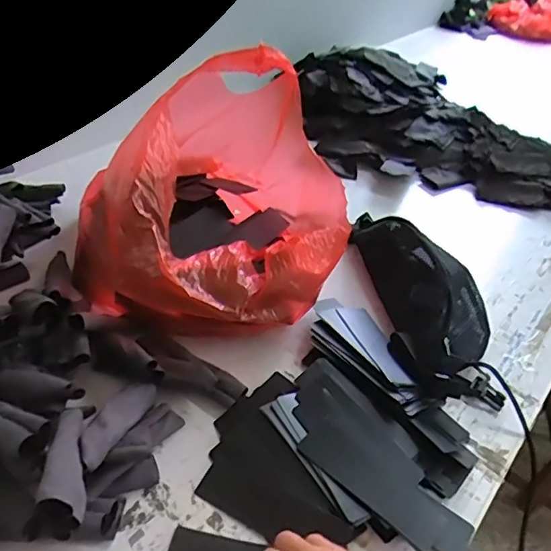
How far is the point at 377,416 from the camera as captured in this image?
1.912 feet

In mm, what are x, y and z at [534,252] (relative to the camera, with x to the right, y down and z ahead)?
(446, -40, 929)

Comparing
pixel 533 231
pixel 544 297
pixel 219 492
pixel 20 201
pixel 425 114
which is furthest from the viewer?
pixel 425 114

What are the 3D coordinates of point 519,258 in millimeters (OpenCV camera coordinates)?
(413, -29, 913)

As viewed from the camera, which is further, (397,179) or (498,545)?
(498,545)

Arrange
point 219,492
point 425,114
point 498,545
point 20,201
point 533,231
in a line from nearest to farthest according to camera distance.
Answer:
point 219,492, point 20,201, point 533,231, point 425,114, point 498,545

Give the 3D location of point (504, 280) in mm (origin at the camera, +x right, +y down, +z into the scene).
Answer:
(356, 8, 837)

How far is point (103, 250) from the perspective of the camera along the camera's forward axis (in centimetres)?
68.9

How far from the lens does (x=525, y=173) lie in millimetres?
1009

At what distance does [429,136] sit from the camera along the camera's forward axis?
107.0cm

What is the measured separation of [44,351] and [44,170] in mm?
853

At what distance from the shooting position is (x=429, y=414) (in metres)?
0.599

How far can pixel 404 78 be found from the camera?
1.240m

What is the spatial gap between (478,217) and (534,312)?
9.18 inches

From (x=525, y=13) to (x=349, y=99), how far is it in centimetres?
106.3

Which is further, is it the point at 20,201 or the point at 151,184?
the point at 20,201

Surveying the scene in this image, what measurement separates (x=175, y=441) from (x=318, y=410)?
0.507 feet

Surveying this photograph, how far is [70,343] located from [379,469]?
347 millimetres

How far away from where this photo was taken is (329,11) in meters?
1.372

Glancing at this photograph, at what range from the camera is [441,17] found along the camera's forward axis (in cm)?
183.3

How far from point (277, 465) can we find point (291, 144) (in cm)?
46.6

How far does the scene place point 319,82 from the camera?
1.159 meters

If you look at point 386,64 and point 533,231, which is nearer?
point 533,231
